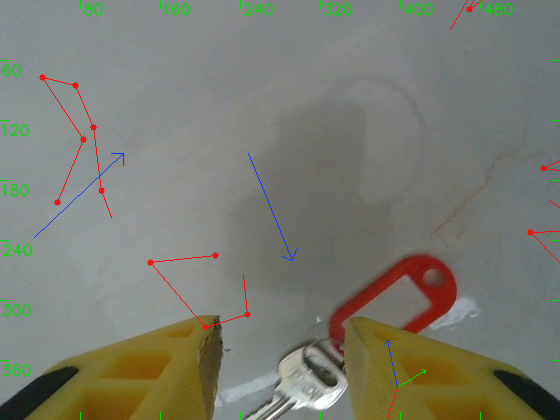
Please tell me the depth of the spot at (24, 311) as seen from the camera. About 141 mm.
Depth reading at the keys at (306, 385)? About 133 mm.
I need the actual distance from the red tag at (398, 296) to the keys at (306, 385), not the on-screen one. About 50 mm.
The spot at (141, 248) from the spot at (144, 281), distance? About 13 mm.
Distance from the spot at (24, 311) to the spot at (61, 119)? About 82 mm.
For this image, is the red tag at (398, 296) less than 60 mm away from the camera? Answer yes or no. No.
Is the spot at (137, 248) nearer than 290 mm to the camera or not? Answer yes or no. Yes.
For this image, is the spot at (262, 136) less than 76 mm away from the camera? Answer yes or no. No.
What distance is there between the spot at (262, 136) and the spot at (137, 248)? About 64 mm.
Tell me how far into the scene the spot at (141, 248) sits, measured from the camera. About 129 mm.
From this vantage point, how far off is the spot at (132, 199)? About 126 mm.
